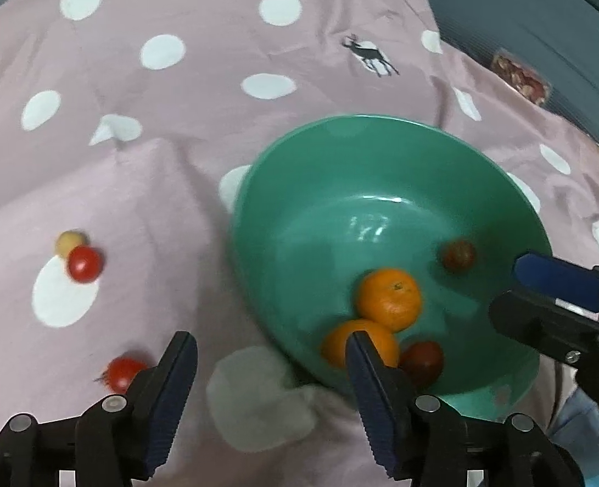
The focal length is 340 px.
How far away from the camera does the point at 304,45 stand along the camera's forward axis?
1.523 ft

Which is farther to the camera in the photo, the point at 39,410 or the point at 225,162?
the point at 225,162

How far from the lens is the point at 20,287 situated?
218 millimetres

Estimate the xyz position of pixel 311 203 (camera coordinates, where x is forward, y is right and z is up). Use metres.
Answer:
(0.264, 0.010, 0.031)

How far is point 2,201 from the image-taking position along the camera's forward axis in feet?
0.765

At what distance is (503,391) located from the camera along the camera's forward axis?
0.131 m

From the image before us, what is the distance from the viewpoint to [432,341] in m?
0.203

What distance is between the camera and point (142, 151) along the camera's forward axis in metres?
0.278

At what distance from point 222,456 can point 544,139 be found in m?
0.656

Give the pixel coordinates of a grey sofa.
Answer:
(577,39)

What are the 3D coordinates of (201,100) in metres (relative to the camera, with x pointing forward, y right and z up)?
(0.375, -0.118, 0.176)

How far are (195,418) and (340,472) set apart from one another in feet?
0.303

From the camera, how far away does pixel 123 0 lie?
0.380 meters

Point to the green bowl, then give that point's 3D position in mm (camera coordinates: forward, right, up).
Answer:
[266, 182], at (213, -21, 39)

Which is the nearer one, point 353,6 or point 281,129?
point 281,129

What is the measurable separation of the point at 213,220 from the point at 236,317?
8.1 cm

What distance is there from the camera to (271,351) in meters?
0.182

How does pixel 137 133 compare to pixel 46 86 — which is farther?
pixel 46 86

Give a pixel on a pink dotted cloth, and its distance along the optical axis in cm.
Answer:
[166, 106], 36.4 cm

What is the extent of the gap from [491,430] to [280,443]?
0.121 metres
